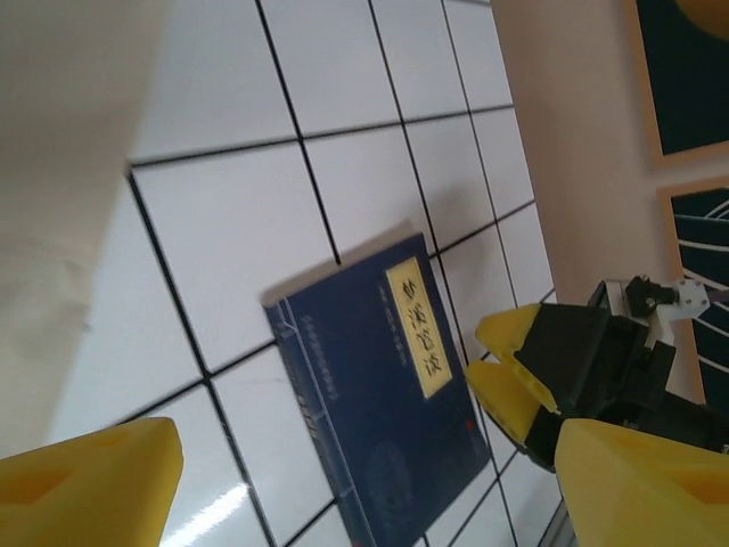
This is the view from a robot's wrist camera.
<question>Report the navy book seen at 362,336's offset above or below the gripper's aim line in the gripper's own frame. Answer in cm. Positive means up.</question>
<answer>-8.0</answer>
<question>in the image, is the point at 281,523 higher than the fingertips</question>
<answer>no</answer>
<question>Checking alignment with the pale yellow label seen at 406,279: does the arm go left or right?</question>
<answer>right</answer>
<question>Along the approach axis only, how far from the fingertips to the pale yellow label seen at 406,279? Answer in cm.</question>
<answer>19.8</answer>
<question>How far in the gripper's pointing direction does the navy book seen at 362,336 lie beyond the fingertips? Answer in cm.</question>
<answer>15.6</answer>
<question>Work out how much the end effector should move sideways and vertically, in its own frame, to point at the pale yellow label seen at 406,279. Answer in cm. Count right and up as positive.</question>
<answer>(2.6, -6.3)</answer>
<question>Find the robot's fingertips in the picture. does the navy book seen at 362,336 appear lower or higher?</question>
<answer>higher</answer>
